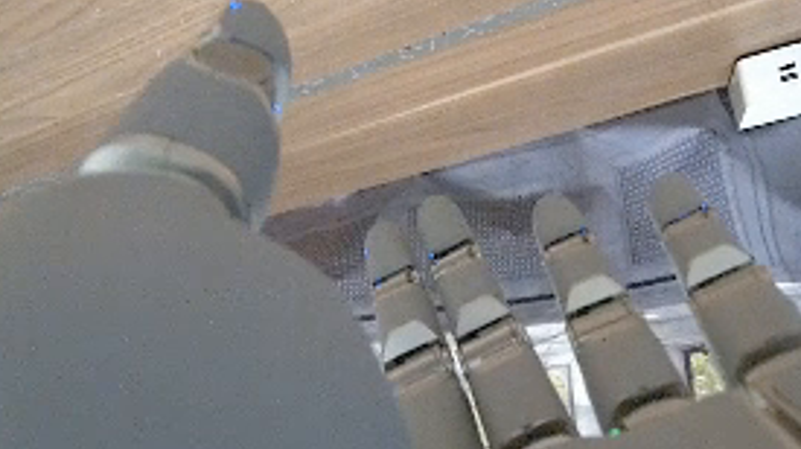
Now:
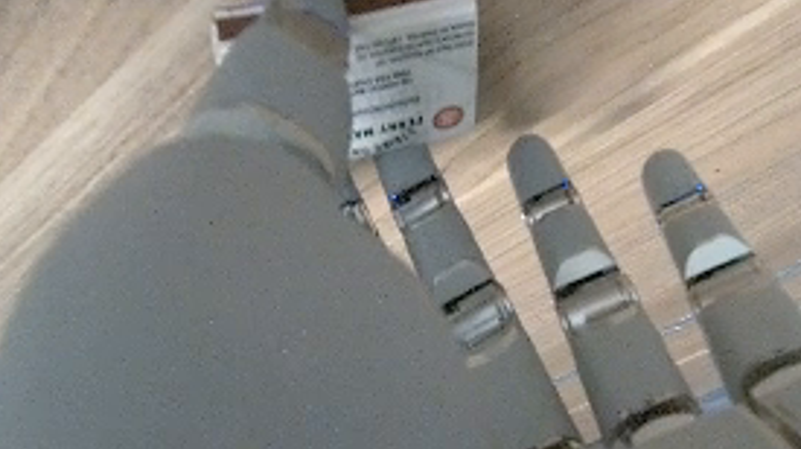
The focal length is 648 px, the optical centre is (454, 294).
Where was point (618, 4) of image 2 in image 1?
out of view
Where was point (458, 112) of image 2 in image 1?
out of view
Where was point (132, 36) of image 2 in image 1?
out of view
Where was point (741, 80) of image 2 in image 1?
out of view
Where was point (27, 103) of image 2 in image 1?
out of view
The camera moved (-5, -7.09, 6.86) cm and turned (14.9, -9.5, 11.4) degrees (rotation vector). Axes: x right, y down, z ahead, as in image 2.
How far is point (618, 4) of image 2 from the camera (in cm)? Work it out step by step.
Match in image 1: out of view, so can't triangulate
Depth ≈ 14.1 cm
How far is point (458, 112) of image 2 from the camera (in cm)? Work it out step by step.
Match in image 1: out of view, so can't triangulate
Depth ≈ 14.1 cm
